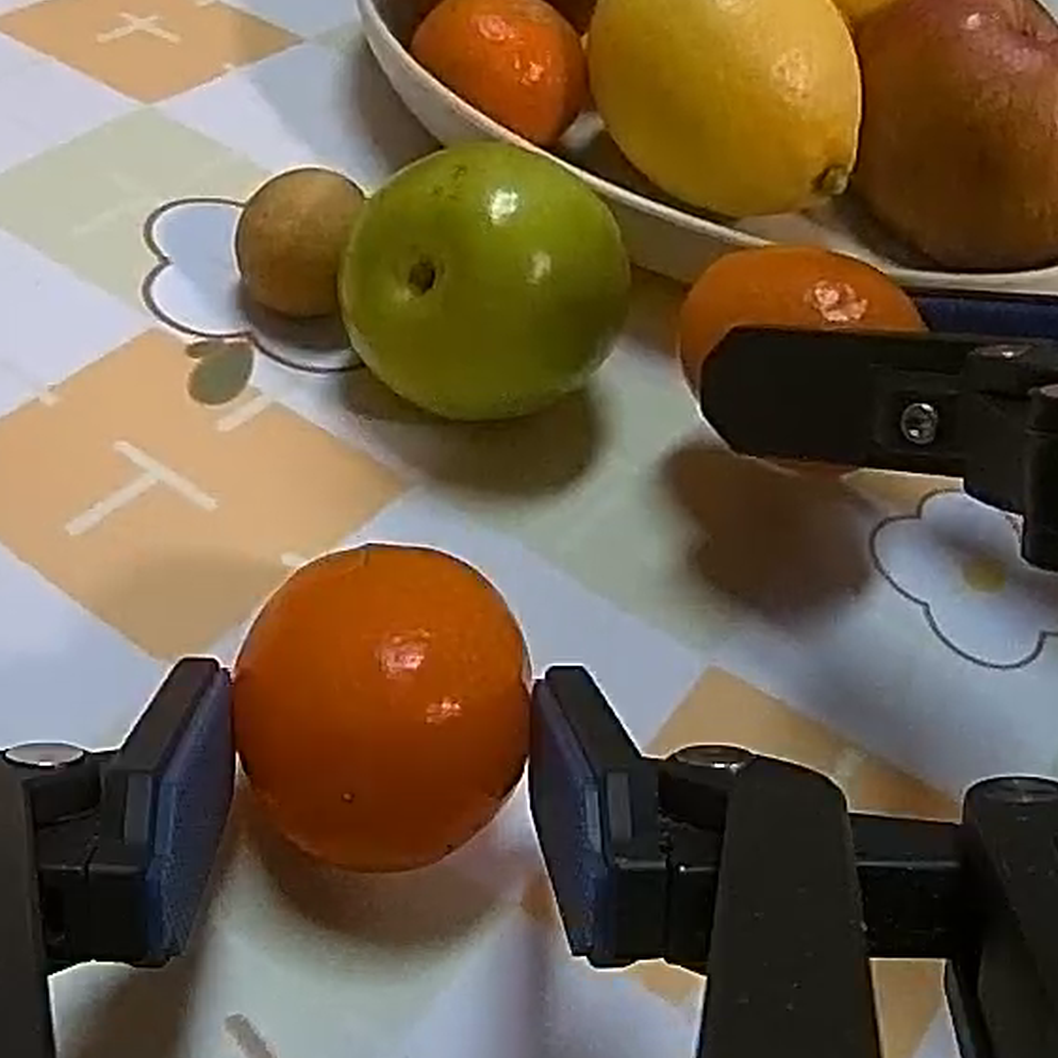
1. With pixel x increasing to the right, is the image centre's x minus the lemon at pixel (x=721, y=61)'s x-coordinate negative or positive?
negative
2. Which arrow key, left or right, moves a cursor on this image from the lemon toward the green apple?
left
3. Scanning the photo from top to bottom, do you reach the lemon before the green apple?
yes
